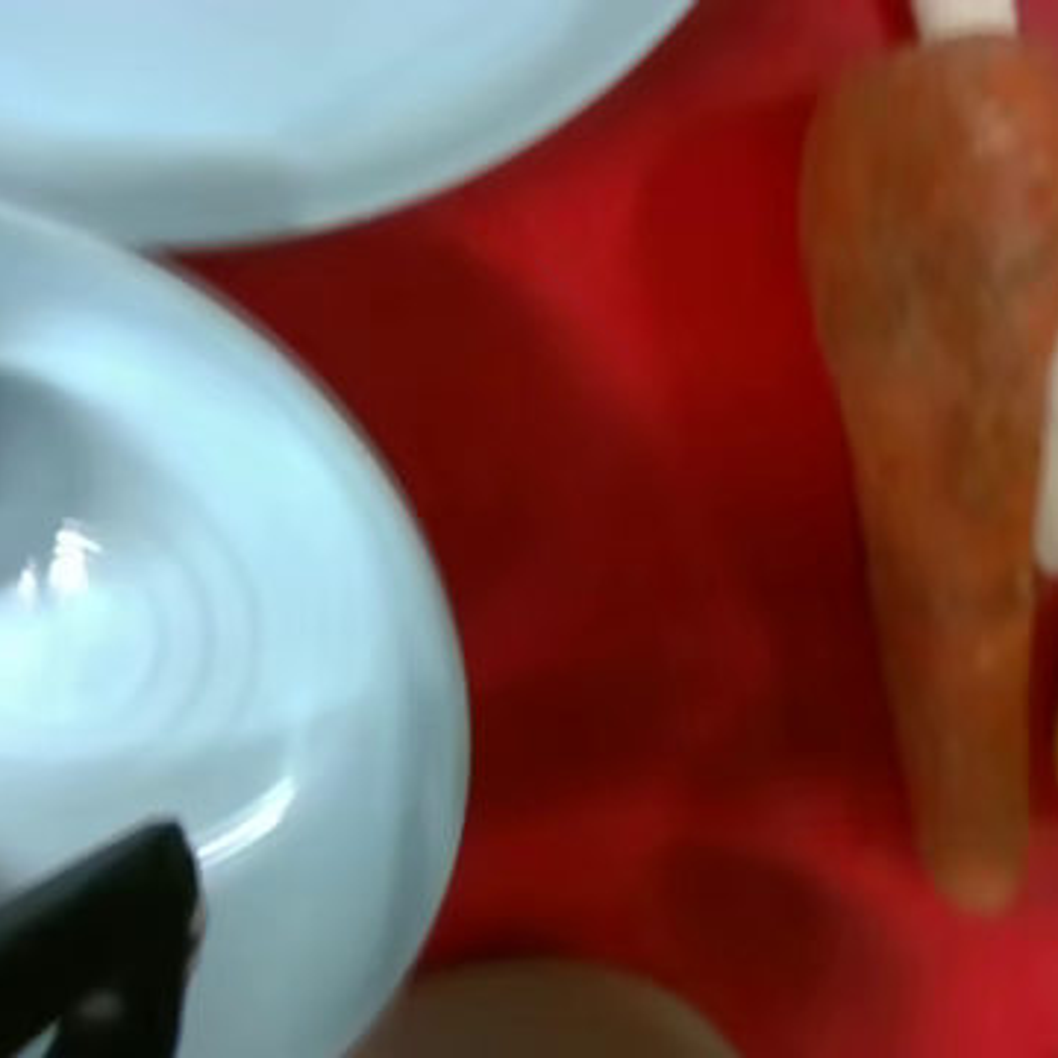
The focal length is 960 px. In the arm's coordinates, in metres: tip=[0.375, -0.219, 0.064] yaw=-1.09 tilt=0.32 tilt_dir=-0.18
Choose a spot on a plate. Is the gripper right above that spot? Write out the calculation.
Plate: pixel (204, 121)
Going straight down, the gripper lands at: (568, 653)
Offset right in the image ≈ -0.049 m
Offset up in the image ≈ 0.080 m
Image right, in the arm's axes = (cos(yaw), sin(yaw)) = (cos(-1.09), sin(-1.09)) = (0.462, -0.887)
Image up, in the arm's axes = (-sin(yaw), cos(yaw)) = (0.887, 0.462)
Move = offset right × image right + offset up × image up = -0.049 × (0.462, -0.887) + 0.080 × (0.887, 0.462) = (0.048, 0.080) m
New position = tip + move = (0.375, -0.219) + (0.048, 0.080) = (0.423, -0.139) m
Distance to move = √(0.048² + 0.080²) = 0.093 m
Lined up (within 0.02 m)? 0.093 ≥ 0.02, so no
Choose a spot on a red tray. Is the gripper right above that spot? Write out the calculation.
Red tray: pixel (551, 327)
Going straight down, the gripper lands at: (568, 653)
Offset right in the image ≈ -0.003 m
Offset up in the image ≈ 0.053 m
Image right, in the arm's axes = (cos(yaw), sin(yaw)) = (cos(-1.09), sin(-1.09)) = (0.462, -0.887)
Image up, in the arm's axes = (-sin(yaw), cos(yaw)) = (0.887, 0.462)
Move = offset right × image right + offset up × image up = -0.003 × (0.462, -0.887) + 0.053 × (0.887, 0.462) = (0.046, 0.027) m
New position = tip + move = (0.375, -0.219) + (0.046, 0.027) = (0.421, -0.192) m
Distance to move = √(0.046² + 0.027²) = 0.053 m
Lined up (within 0.02 m)? 0.053 ≥ 0.02, so no
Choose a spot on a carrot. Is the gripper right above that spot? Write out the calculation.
Carrot: pixel (941, 160)
Going straight down, the gripper lands at: (568, 653)
Offset right in the image ≈ 0.042 m
Offset up in the image ≈ 0.074 m
Image right, in the arm's axes = (cos(yaw), sin(yaw)) = (cos(-1.09), sin(-1.09)) = (0.462, -0.887)
Image up, in the arm's axes = (-sin(yaw), cos(yaw)) = (0.887, 0.462)
Move = offset right × image right + offset up × image up = 0.042 × (0.462, -0.887) + 0.074 × (0.887, 0.462) = (0.085, -0.003) m
New position = tip + move = (0.375, -0.219) + (0.085, -0.003) = (0.460, -0.222) m
Distance to move = √(0.085² + (-0.003)²) = 0.085 m
Lined up (within 0.02 m)? 0.085 ≥ 0.02, so no
